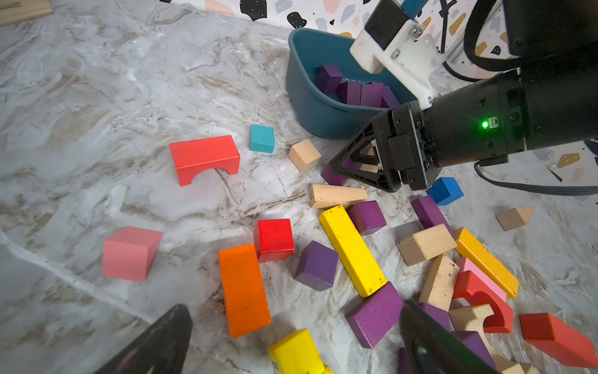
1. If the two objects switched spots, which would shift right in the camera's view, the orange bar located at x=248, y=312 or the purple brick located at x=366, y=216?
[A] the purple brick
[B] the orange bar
B
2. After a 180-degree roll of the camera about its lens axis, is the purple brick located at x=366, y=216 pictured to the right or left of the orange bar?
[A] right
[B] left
B
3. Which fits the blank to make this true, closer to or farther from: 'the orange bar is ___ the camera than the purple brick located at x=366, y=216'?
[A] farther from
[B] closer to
B
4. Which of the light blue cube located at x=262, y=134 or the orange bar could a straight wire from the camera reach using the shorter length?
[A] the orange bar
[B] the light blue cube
A
